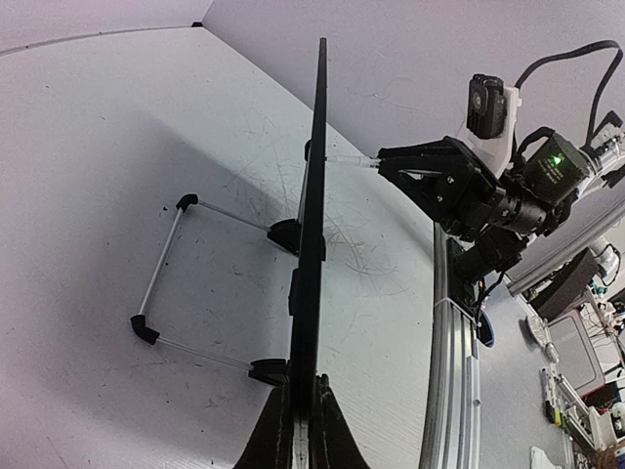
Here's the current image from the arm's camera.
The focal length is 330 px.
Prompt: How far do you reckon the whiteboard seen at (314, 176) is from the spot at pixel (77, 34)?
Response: Approx. 56.5cm

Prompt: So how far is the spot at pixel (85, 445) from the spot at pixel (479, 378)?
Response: Approx. 50.0cm

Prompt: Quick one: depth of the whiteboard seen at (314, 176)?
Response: Approx. 10.8cm

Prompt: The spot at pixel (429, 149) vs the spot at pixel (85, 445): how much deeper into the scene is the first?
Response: Approx. 13.5cm

